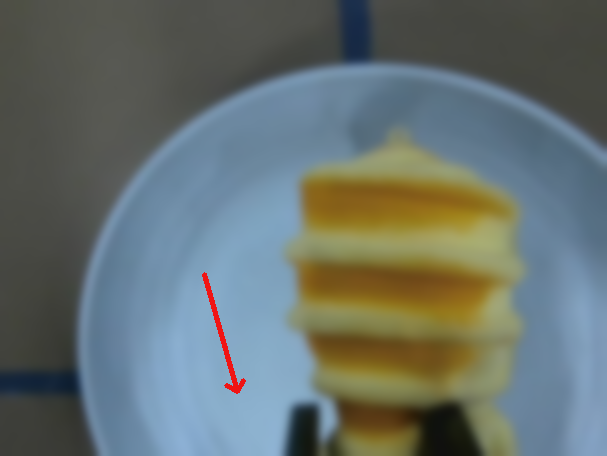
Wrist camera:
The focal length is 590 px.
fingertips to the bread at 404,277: 46 millimetres
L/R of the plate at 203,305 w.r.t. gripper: left
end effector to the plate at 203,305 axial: 67 millimetres
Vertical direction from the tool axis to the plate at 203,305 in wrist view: up
